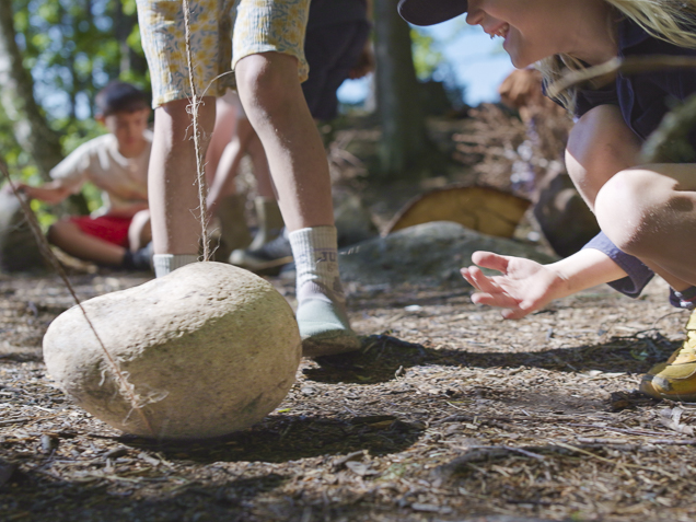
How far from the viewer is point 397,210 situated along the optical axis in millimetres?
9296

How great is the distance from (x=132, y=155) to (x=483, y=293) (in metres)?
4.58

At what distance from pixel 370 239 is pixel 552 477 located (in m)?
4.48

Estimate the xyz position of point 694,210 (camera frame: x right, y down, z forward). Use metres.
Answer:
(0.84, -0.12, 1.71)

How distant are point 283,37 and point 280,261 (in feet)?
9.54

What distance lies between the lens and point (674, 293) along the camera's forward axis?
228cm

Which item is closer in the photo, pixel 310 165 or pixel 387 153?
pixel 310 165

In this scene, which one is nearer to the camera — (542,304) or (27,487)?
(27,487)

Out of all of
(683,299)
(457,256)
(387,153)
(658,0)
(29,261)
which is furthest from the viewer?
(387,153)

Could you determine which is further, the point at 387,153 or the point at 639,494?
the point at 387,153

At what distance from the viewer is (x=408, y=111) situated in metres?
10.7

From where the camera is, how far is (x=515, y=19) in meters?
2.00

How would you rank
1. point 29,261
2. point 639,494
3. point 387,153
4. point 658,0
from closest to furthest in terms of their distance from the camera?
1. point 639,494
2. point 658,0
3. point 29,261
4. point 387,153

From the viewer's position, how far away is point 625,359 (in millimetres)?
2446

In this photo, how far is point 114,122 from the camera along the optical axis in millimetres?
5797

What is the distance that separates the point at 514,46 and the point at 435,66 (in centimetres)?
2079

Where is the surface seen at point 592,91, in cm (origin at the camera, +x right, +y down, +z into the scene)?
(73, -51, 213)

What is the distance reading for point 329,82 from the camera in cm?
397

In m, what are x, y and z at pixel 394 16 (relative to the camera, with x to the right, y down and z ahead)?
(0.68, -3.56, 10.52)

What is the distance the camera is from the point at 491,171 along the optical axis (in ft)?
23.7

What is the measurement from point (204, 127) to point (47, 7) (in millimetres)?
18454

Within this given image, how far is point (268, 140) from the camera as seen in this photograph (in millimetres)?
2460

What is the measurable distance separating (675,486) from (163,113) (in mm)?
2020
